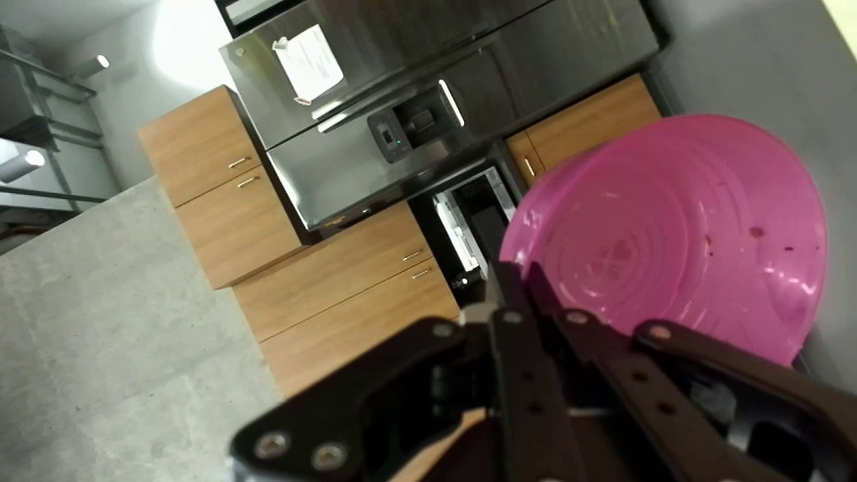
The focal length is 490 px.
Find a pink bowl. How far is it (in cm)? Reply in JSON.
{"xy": [669, 221], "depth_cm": 19.8}
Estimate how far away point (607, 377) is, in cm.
9.6
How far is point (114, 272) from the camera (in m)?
3.026
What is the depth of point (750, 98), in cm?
186.2
